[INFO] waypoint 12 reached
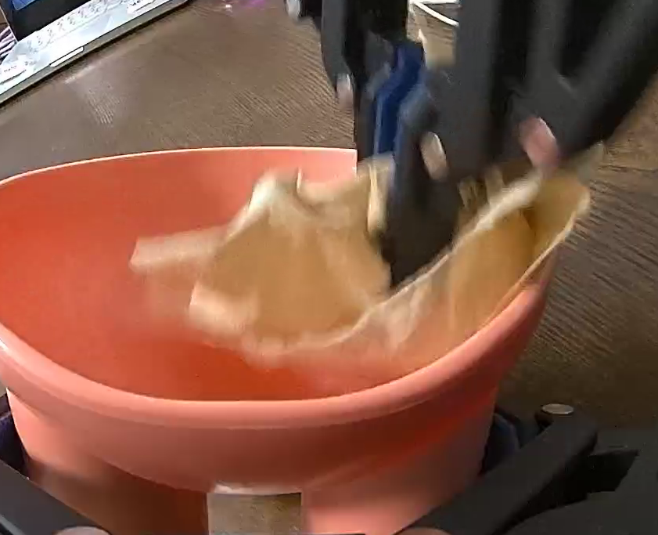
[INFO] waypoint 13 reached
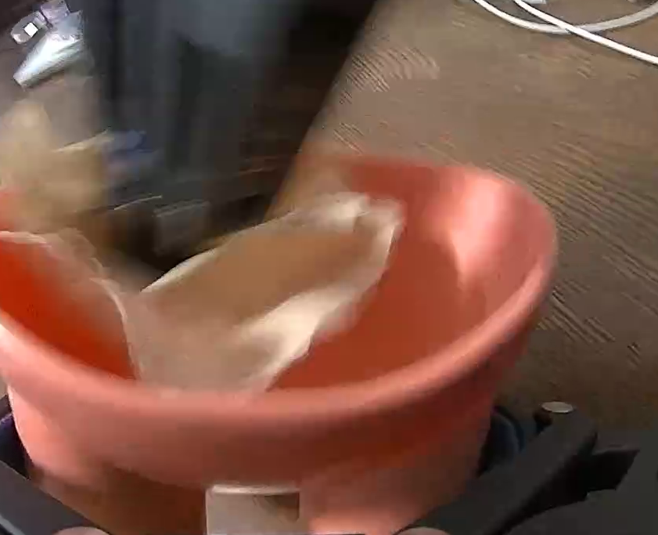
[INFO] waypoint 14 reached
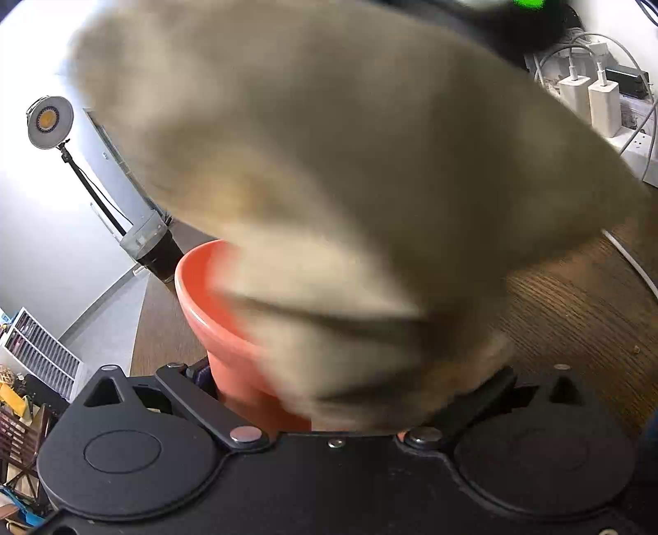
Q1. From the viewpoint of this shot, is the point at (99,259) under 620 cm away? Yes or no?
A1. yes

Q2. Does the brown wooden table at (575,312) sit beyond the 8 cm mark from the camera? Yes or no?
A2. yes

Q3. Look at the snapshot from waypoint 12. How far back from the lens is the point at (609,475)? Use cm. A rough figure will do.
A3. 8

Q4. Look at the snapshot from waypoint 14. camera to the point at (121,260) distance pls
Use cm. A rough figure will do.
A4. 266

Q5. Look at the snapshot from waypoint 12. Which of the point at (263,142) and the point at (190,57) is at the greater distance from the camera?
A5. point at (190,57)

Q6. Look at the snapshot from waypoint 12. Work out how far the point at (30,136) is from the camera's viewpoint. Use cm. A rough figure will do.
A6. 50

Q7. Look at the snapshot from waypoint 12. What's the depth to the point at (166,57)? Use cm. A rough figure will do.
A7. 50

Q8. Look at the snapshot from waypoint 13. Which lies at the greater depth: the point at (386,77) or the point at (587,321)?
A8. point at (386,77)

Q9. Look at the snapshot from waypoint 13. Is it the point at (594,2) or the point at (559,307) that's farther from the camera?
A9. point at (594,2)

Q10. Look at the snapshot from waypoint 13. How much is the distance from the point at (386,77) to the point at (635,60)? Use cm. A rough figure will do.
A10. 15

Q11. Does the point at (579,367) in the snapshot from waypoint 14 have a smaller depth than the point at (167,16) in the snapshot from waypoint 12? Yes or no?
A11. yes

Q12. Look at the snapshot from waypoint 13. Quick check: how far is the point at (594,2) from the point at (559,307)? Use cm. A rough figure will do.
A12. 22

